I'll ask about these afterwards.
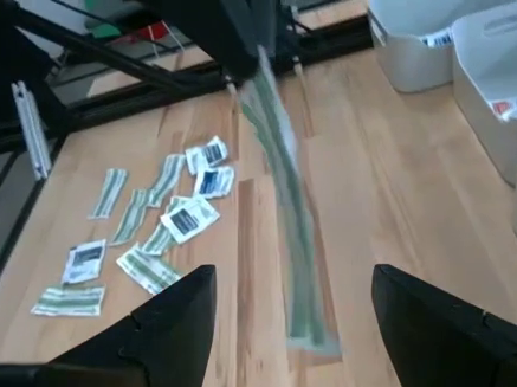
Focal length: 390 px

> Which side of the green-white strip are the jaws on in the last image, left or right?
Right.
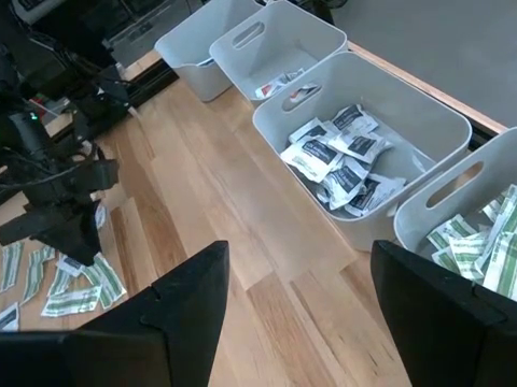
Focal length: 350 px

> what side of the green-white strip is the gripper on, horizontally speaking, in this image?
Left.
